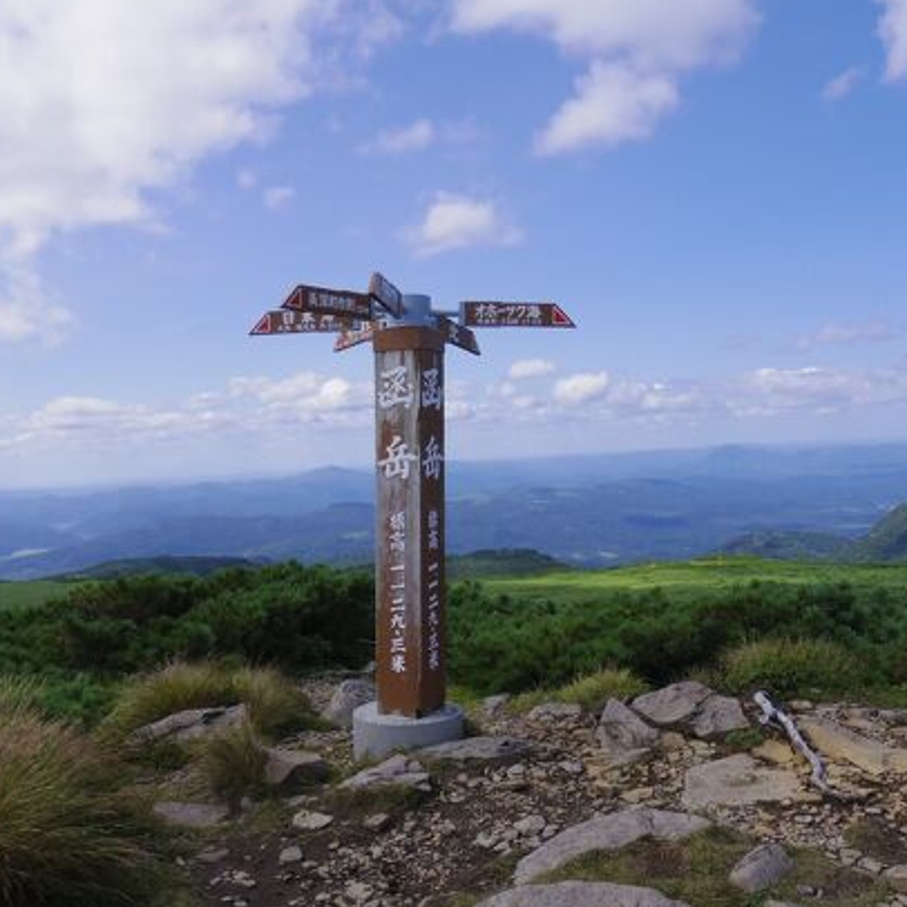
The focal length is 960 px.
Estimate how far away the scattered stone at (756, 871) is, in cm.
467.6
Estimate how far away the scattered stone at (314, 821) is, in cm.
634.0
